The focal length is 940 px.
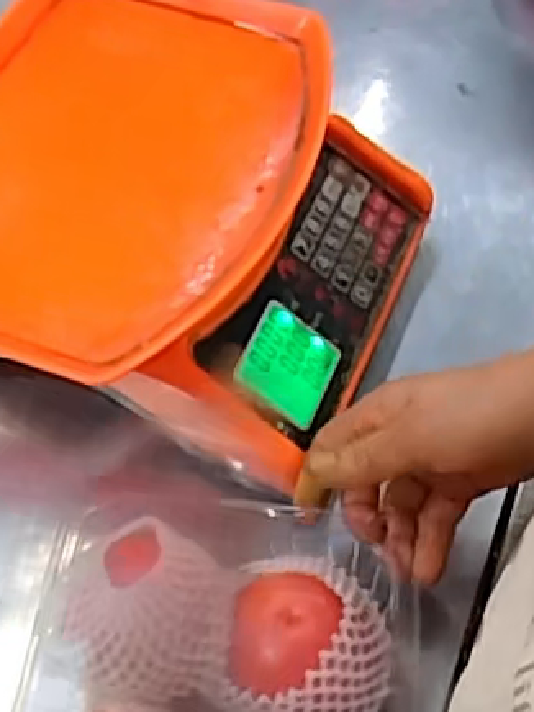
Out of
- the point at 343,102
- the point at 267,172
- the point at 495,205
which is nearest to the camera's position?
the point at 267,172

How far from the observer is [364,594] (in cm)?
47.2

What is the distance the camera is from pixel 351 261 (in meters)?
0.581

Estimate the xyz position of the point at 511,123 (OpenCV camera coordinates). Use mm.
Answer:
(183, -173, 710)

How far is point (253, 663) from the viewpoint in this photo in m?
0.441

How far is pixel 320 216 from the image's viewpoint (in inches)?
22.75

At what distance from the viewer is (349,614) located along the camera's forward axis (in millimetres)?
441

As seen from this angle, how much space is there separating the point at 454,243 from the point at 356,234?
0.086 m

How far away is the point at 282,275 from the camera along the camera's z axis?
55.2 centimetres

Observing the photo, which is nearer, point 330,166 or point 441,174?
point 330,166

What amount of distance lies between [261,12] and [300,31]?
2.8 cm

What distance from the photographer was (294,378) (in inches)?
21.21

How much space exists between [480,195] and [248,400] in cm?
26.3

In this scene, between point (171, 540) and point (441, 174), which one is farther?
point (441, 174)

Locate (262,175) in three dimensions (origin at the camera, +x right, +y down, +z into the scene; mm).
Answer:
(-2, -100, 535)

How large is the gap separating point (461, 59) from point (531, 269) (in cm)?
20.5

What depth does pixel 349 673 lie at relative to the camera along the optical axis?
16.87 inches

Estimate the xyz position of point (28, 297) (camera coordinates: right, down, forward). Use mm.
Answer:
(-122, -30, 489)

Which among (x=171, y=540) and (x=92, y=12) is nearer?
(x=171, y=540)

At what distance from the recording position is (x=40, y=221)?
0.521 metres

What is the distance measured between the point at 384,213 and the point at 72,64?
0.209m

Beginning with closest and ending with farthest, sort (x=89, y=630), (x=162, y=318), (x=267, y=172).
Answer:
(x=89, y=630)
(x=162, y=318)
(x=267, y=172)

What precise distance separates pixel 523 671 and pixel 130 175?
0.369m
